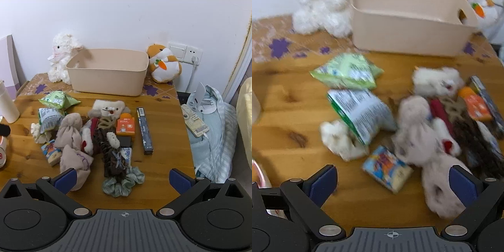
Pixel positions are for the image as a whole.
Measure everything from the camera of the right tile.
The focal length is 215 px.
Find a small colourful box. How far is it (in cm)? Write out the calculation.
Pixel: (386, 169)
Edges: (370, 155), (404, 182)
Apparent size = √((404 − 370)² + (182 − 155)²) = 43 px
Real size ≈ 7.4 cm
Depth = focal length × real size / apparent size = 215 × 7.4 / 43 = 37.0 cm
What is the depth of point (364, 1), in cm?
55.3
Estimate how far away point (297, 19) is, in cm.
45.3
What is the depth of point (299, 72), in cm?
45.0
